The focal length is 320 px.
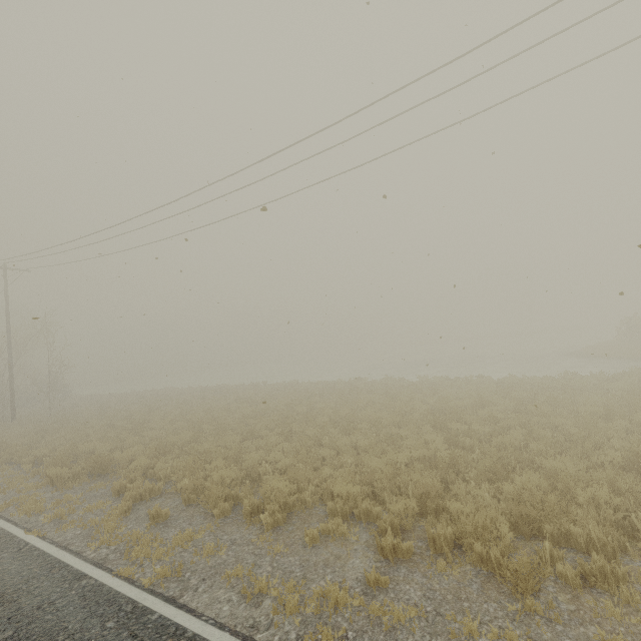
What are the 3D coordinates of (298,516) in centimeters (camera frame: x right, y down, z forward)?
(-46, 416, 682)

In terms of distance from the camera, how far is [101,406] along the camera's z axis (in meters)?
25.8

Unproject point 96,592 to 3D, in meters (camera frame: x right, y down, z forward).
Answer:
(-3.48, 4.23, 4.98)

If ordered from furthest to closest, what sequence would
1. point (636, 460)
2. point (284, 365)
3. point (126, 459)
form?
point (284, 365)
point (126, 459)
point (636, 460)

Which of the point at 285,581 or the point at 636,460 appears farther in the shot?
the point at 636,460

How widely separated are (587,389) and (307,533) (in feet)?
47.3

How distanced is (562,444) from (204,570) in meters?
9.20

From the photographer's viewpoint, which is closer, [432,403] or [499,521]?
[499,521]

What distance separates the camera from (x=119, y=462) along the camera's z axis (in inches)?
445

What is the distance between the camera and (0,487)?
10.6 metres

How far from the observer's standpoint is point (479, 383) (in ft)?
60.1

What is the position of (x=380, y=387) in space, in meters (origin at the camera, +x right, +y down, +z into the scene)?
(3.71, 4.15, 19.97)

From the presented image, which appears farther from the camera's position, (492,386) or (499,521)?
(492,386)

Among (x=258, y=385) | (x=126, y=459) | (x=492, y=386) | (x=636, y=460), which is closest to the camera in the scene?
(x=636, y=460)

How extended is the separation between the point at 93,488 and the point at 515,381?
19.0 metres

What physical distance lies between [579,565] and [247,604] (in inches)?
183

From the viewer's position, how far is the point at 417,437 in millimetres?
10328

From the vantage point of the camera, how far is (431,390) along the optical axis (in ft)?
56.4

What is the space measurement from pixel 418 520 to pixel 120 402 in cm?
2951

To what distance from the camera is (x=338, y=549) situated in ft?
18.4

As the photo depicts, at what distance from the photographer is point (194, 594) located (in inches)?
193

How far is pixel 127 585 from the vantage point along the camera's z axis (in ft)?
16.7
